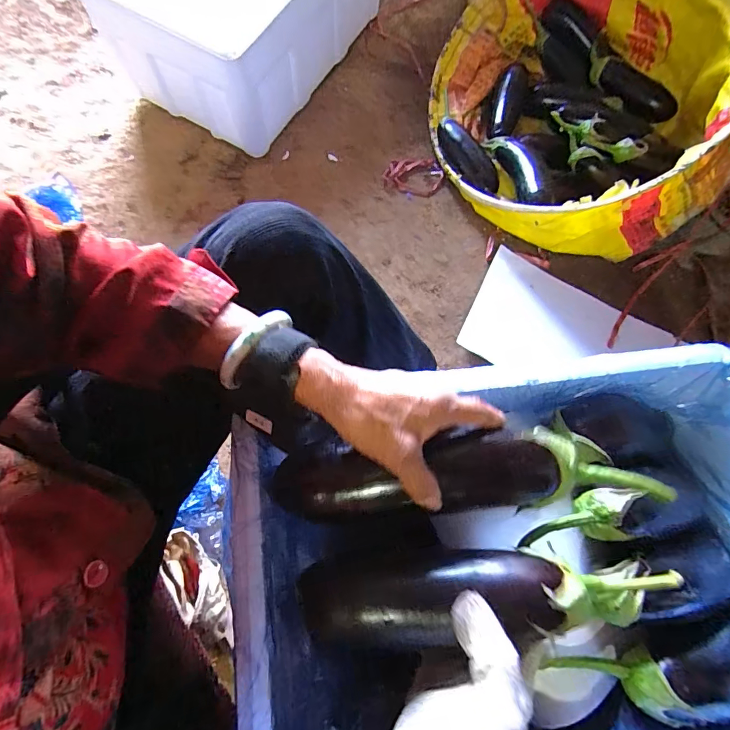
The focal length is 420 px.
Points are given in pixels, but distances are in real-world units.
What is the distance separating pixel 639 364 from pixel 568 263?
523 mm

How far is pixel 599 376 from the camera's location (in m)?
0.41

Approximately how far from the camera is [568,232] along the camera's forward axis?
811 mm

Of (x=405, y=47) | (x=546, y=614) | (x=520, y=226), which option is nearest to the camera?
(x=546, y=614)

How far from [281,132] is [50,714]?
1.00 metres

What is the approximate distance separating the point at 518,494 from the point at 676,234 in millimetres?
831

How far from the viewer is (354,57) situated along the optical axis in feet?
3.40

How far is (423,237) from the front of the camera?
2.774 ft

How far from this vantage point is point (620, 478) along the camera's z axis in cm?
33.8

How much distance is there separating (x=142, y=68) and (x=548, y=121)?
88.5cm

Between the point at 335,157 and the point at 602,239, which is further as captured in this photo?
the point at 335,157

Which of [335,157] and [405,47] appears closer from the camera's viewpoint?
[335,157]

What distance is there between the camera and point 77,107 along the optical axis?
0.92 meters

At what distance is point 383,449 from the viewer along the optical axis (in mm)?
283

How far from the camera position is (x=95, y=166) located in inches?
34.18

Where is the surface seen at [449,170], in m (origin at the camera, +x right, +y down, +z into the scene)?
(0.177, -0.408, 0.880)

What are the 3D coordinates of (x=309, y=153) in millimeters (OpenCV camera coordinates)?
(-124, -472, 934)

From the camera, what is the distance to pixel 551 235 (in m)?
0.82

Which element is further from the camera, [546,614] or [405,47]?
[405,47]

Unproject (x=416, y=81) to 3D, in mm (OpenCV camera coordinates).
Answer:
(124, -690, 1018)

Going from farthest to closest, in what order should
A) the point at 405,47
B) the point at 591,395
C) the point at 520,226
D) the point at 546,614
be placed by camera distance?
the point at 405,47
the point at 520,226
the point at 591,395
the point at 546,614

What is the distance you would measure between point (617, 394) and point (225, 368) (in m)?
0.40

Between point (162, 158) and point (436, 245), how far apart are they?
60.4 centimetres
